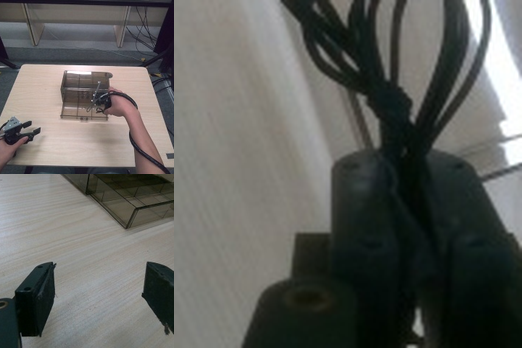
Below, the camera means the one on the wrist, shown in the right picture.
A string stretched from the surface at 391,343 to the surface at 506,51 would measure 123 mm.
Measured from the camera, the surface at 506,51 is 181 mm away.
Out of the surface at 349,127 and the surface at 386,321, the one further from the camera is the surface at 349,127.
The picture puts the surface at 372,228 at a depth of 84 mm.
